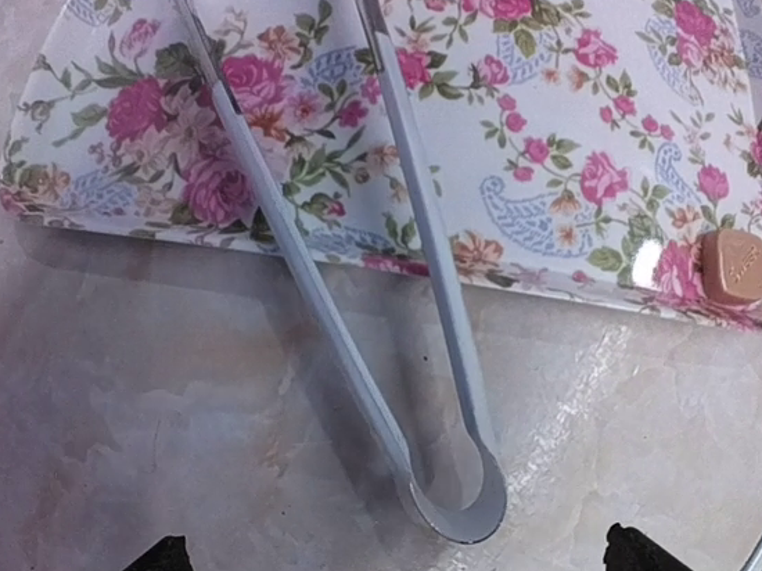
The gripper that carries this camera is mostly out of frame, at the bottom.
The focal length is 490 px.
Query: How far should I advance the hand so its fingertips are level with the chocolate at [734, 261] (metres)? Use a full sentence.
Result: The chocolate at [734, 261] lies ahead of the gripper tips, along the gripper axis, by 0.073 m.
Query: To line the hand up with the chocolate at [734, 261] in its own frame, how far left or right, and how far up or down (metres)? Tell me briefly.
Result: The gripper should go 0.118 m right and 0.045 m up.
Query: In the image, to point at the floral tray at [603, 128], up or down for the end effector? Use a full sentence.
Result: In the camera picture, the jaws need to travel toward the floral tray at [603, 128] by going up.
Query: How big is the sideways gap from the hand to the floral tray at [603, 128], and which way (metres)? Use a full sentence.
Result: Seen from the wrist camera, the floral tray at [603, 128] is offset from the fingertips by 0.072 m right.
